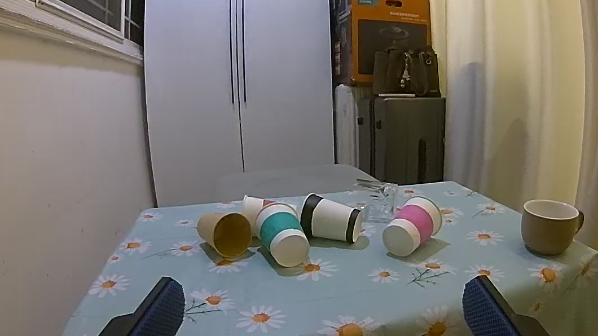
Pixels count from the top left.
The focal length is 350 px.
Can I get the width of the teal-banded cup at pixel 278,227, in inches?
The teal-banded cup at pixel 278,227: about 2.4 in.

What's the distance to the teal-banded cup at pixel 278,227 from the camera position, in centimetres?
50.4 cm, roughly.

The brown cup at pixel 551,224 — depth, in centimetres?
Maybe 44.7 cm.

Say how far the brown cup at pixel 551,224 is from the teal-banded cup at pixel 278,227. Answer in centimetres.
About 41.4 cm.

